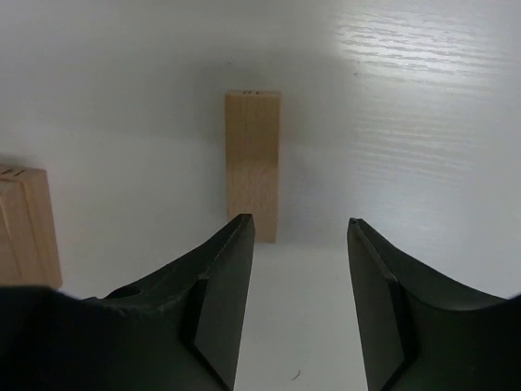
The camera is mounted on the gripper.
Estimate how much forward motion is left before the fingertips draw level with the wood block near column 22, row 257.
Roughly 0.6 centimetres ahead of the tips.
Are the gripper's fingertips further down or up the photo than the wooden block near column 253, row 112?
In the photo, the gripper's fingertips appear further down.
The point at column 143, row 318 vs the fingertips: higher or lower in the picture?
The point at column 143, row 318 is lower in the picture.
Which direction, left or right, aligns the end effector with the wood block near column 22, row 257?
Left, as far as I can tell.
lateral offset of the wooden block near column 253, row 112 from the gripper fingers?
My estimate is 1.9 centimetres left.
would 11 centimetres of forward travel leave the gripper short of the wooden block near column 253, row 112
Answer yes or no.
no
